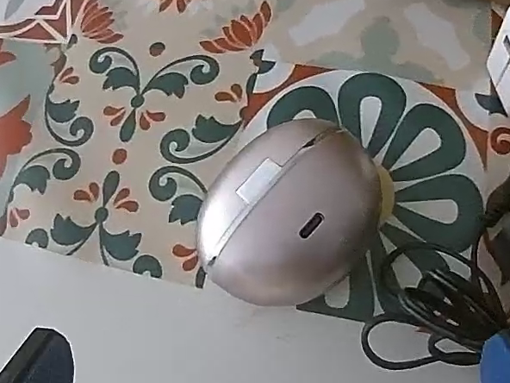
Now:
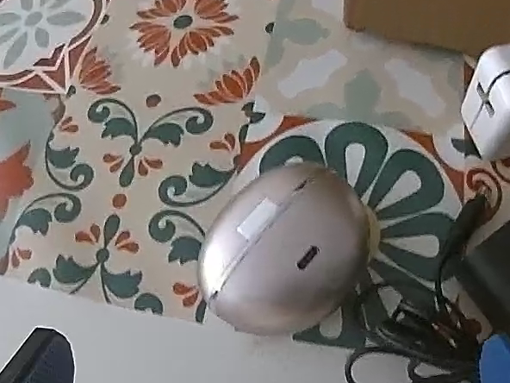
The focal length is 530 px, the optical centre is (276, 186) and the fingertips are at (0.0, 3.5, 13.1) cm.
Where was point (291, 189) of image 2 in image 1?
[297, 148]
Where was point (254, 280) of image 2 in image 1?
[254, 248]
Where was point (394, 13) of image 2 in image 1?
out of view
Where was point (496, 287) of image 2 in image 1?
out of view
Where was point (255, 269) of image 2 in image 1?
[255, 236]
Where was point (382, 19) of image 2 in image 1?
out of view
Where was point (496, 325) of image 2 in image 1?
out of view
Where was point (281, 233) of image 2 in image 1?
[283, 198]
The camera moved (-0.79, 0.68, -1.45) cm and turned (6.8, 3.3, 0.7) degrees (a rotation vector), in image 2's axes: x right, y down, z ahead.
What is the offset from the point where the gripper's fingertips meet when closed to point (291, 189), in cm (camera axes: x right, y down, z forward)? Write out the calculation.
Match in image 1: (297, 148)
Lens distortion: small
Corrected for the turn = (297, 148) rotated by (-6.8, -3.3, -0.7) degrees = (266, 211)
Disparity in x = 266 - 291 = -25 px
Pixels from centre = 266 - 276 = -10 px
Depth = (focal length × move right - pixels from centre × move ahead) / disparity = (530 × (-0.79) - (-10) × (-1.45)) / (-25) = (-418.7 - 14.5) / (-25) = -433.2 / (-25) = 17.3 cm
Right of the camera = (x - centre x) × depth / focal length = (291 - 276) × 17.3 / 530 = 0.5 cm
Down from the camera = (y - centre y) × depth / focal length = (189 - 186) × 17.3 / 530 = 0.1 cm
Offset = (right, down, depth) - fingertips = (0.5, 0.1, 17.3) - (0.0, 3.5, 13.1) = (0.5, -3.4, 4.2) cm
Would the fingertips close on that exact spot? no
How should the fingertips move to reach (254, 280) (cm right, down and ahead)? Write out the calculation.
Match in image 1: (254, 248)
Lens distortion: small
Corrected for the turn = (254, 248) rotated by (-6.8, -3.3, -0.7) degrees = (224, 314)
Disparity in y = 314 - 280 = 34 px
Pixels from centre = 314 - 186 = 128 px
Depth = (focal length × move down - pixels from centre × move ahead) / disparity = (530 × 0.68 - 128 × (-1.45)) / 34 = (360.4 - (-185.6)) / 34 = 546 / 34 = 16.1 cm
Right of the camera = (x - centre x) × depth / focal length = (254 - 276) × 16.1 / 530 = -0.7 cm
Down from the camera = (y - centre y) × depth / focal length = (280 - 186) × 16.1 / 530 = 2.9 cm
Offset = (right, down, depth) - fingertips = (-0.7, 2.9, 16.1) - (0.0, 3.5, 13.1) = (-0.7, -0.6, 3.0) cm
Would the fingertips close on that exact spot? no
